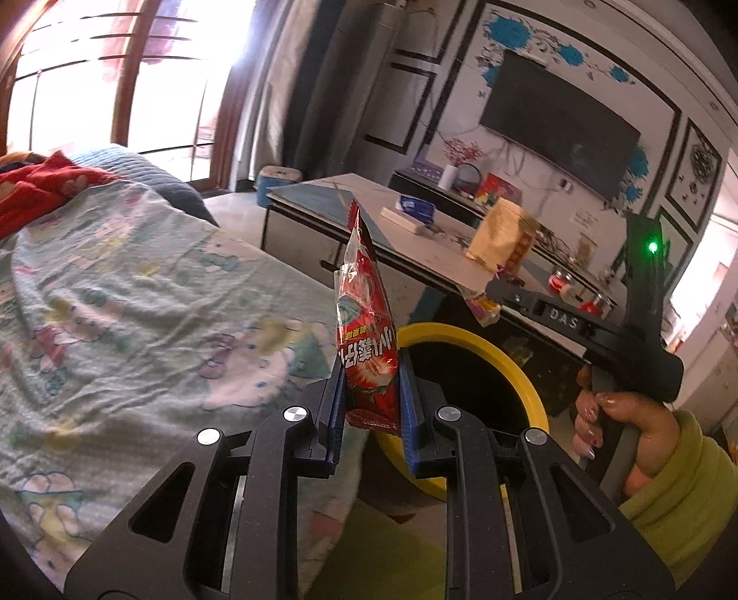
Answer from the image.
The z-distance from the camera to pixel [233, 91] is 141 cm.
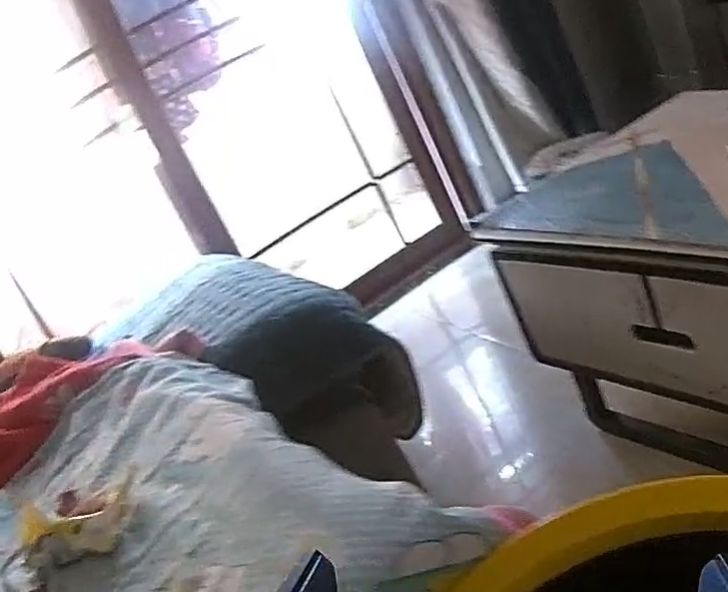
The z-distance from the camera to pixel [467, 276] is 201 cm.
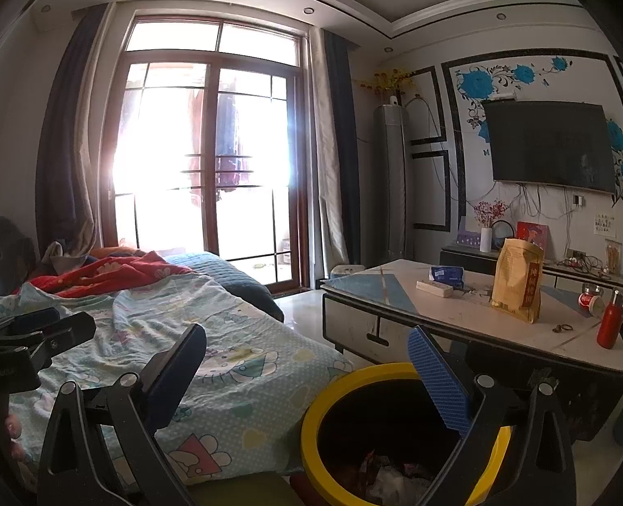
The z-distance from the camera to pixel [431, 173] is 227 cm.
